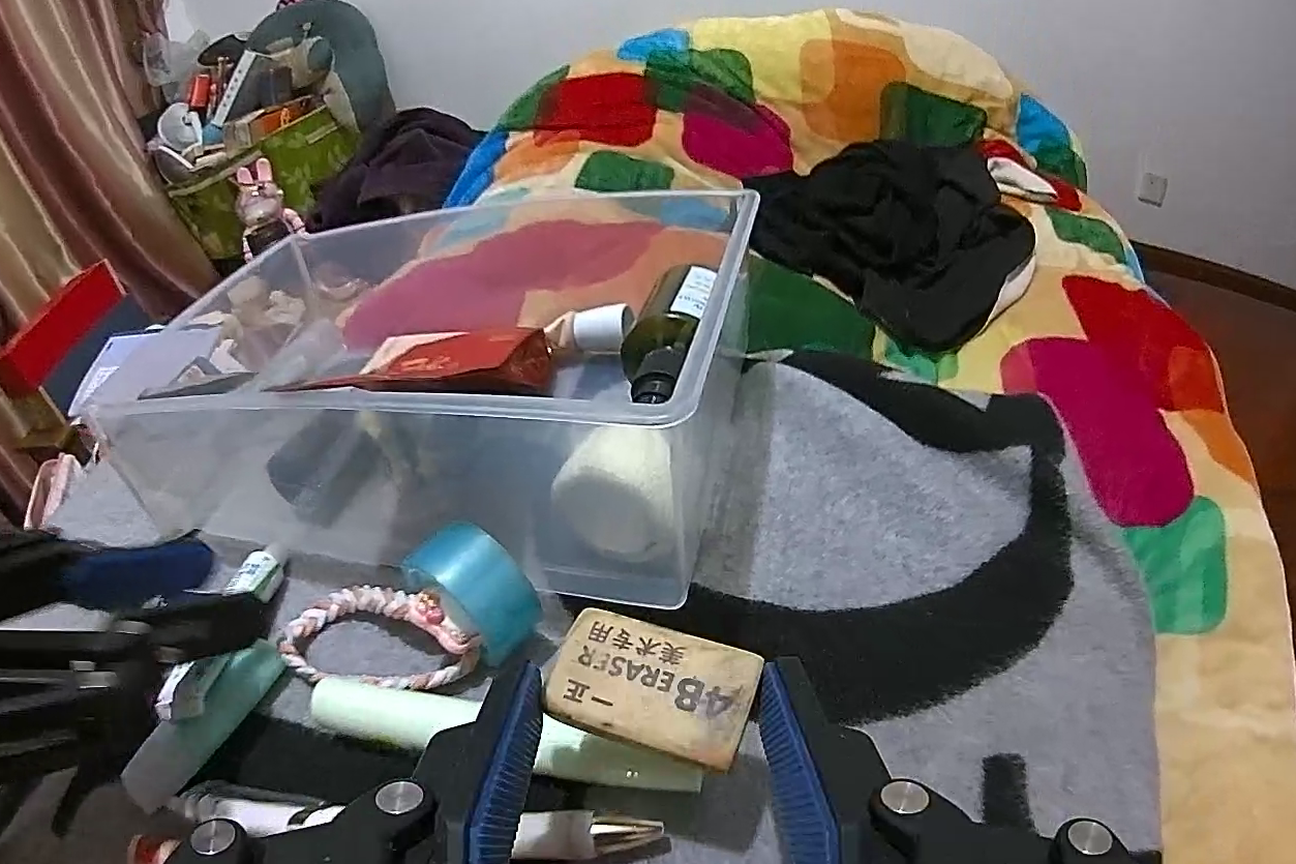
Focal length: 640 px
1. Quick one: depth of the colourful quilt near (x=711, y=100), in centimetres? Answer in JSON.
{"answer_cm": 66.9}
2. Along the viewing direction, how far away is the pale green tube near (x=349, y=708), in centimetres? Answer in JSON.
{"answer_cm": 15.3}
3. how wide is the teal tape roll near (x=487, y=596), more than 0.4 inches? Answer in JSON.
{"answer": true}
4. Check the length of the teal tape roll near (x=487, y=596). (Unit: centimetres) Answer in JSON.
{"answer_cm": 3.7}
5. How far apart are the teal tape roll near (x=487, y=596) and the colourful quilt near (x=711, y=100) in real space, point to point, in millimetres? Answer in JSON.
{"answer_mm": 753}
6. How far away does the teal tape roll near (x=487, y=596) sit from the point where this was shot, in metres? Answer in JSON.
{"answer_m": 0.156}
